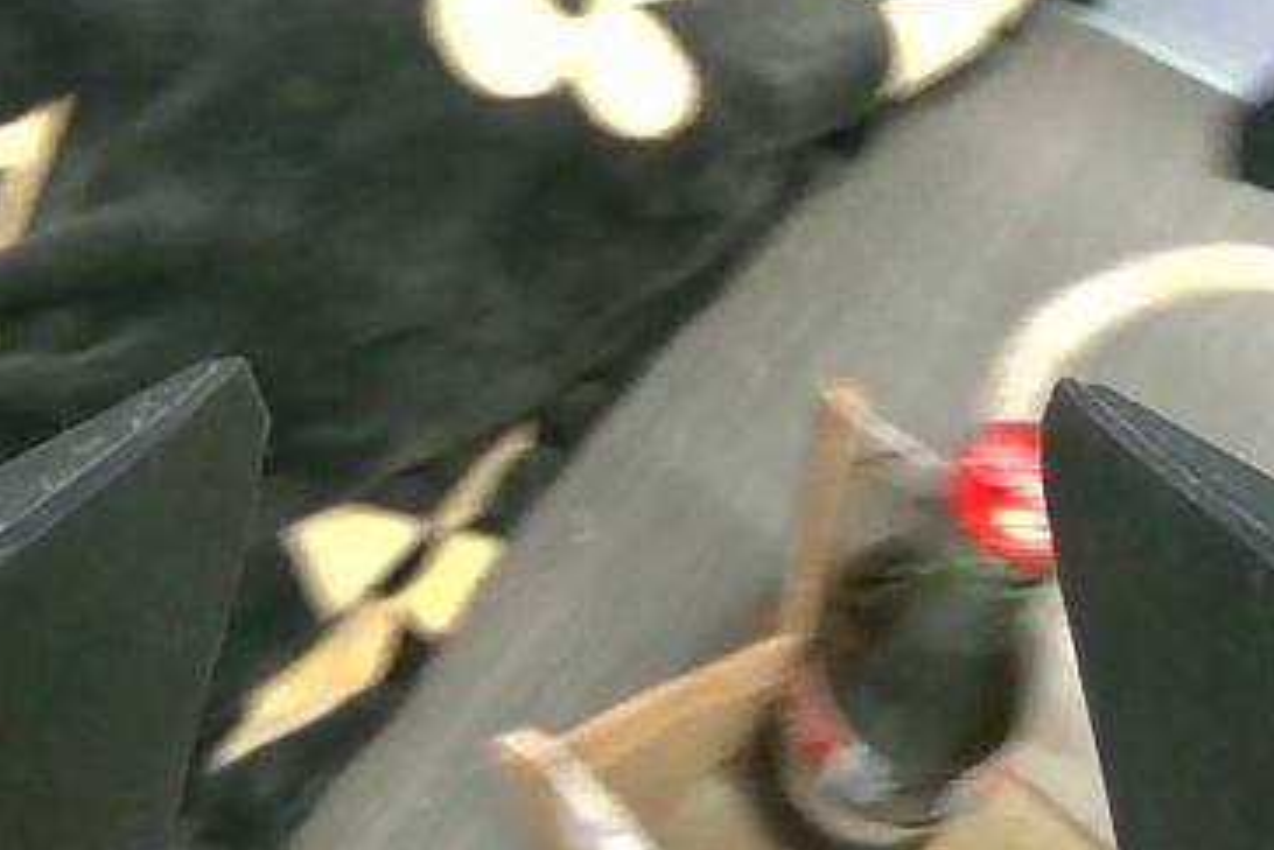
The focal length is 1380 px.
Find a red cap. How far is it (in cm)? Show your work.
Position in the image: (999, 463)
Edges: (990, 423), (1006, 562)
Span in the image = √((1006 - 990)² + (562 - 423)²) = 140 px
Real span ≈ 2.4 cm
Depth = focal length · real span / span in the image = 1380 · 2.4 / 140 = 23.7 cm
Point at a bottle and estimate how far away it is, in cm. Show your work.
Position in the image: (897, 711)
Edges: (828, 599), (1028, 699)
Span in the image = √((1028 - 828)² + (699 - 599)²) = 224 px
Real span ≈ 4.8 cm
Depth = focal length · real span / span in the image = 1380 · 4.8 / 224 = 29.6 cm
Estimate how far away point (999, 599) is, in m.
0.258
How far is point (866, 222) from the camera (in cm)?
56.3
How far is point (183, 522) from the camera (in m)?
0.126
